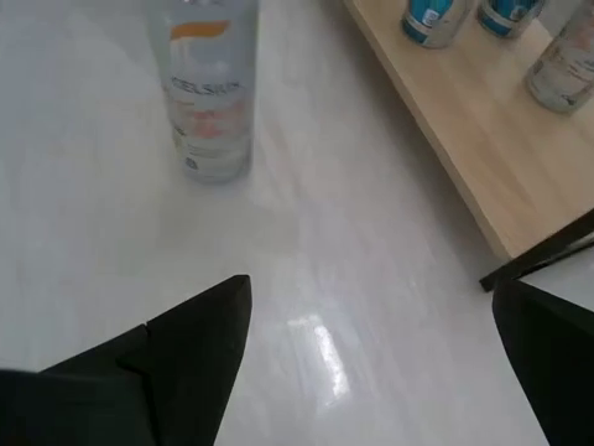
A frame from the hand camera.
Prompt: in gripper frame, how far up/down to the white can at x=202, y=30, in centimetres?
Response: up: 7.5 centimetres

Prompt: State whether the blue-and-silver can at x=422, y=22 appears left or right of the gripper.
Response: right

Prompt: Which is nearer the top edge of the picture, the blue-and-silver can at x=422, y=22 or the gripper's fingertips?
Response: the blue-and-silver can at x=422, y=22

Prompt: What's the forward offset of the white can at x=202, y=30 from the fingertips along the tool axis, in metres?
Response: 0.120 metres

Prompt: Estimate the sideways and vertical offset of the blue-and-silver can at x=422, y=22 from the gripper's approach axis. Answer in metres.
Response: right: 0.060 metres, then up: 0.096 metres

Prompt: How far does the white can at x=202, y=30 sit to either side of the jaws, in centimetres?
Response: left: 7.7 centimetres

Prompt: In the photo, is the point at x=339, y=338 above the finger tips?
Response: no

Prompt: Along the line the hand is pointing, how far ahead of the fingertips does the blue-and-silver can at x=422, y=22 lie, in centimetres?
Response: 28.7 centimetres

